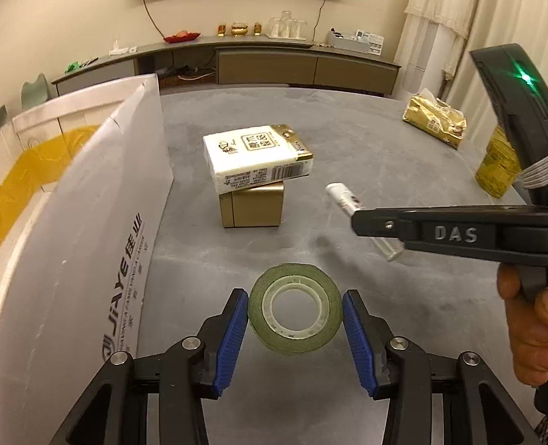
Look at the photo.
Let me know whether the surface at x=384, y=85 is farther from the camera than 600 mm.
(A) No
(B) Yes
(B) Yes

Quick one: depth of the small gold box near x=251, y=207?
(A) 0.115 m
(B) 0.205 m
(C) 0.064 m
(B) 0.205 m

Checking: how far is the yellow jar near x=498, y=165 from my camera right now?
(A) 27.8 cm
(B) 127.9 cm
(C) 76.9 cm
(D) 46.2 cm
(A) 27.8 cm

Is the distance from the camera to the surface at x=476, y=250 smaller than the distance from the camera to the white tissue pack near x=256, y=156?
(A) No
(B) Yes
(B) Yes

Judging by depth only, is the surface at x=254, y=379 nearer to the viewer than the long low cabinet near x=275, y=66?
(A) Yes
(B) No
(A) Yes

